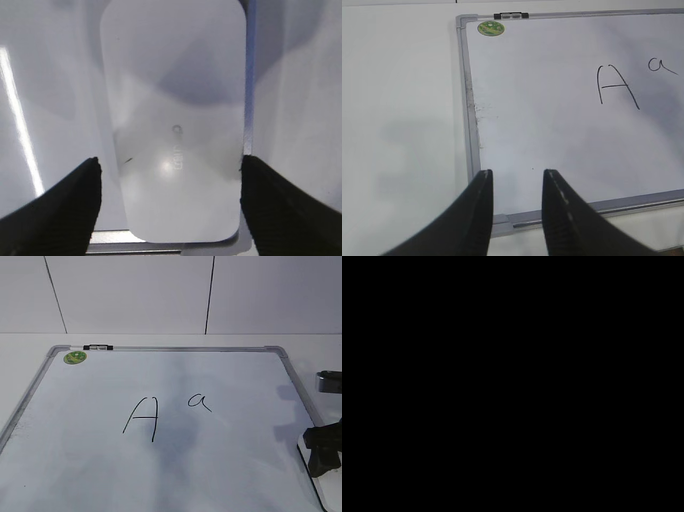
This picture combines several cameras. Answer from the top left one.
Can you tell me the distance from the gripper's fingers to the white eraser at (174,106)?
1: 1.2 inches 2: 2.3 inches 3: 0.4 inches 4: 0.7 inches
1
